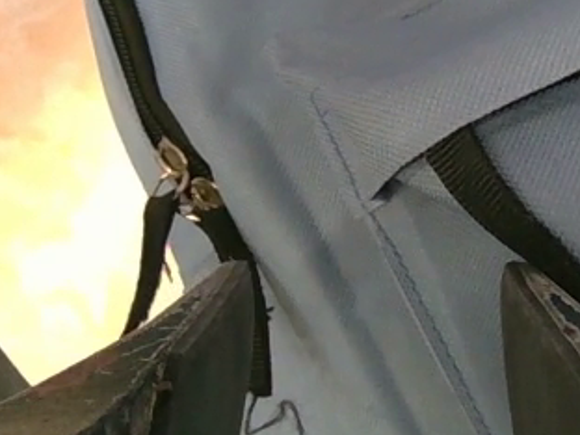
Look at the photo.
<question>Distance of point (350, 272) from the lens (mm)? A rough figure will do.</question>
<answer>Roughly 179mm from the viewpoint.</answer>
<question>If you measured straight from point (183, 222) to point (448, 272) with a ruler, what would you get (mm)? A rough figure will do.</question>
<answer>I'd say 71mm.</answer>
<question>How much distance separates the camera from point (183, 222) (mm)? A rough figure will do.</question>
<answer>202mm.</answer>
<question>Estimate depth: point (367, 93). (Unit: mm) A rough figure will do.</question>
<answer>Point (367, 93) sits about 150mm away.</answer>
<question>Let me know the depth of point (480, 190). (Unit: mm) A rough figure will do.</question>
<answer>Roughly 141mm.</answer>
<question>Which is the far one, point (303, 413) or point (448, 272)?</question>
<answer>That would be point (303, 413).</answer>
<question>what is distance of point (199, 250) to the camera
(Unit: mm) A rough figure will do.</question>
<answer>It's about 200mm away.</answer>
